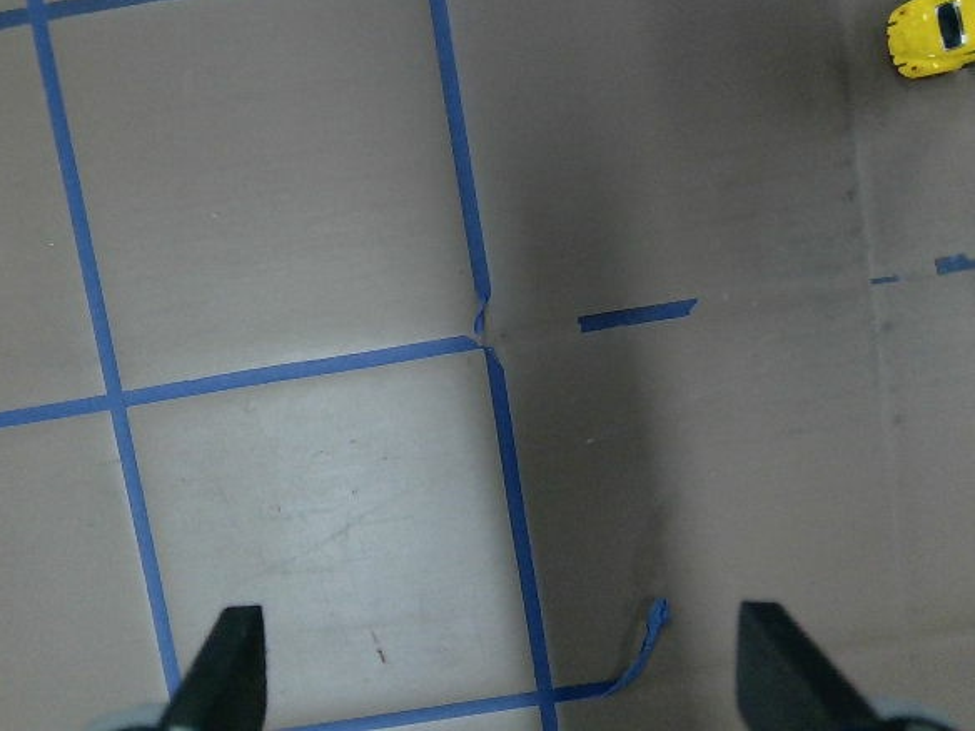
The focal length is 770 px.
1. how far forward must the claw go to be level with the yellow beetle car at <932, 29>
Roughly 29.0 centimeters ahead of the tips.
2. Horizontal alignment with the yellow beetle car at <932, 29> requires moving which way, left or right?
Confirmed: right.
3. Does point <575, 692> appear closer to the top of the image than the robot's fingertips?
No.
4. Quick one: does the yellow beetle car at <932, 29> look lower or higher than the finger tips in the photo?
The yellow beetle car at <932, 29> is higher in the photo.
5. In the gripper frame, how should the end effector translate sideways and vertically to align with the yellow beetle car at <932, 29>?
Go 26.0 centimeters to the right and 19.8 centimeters up.
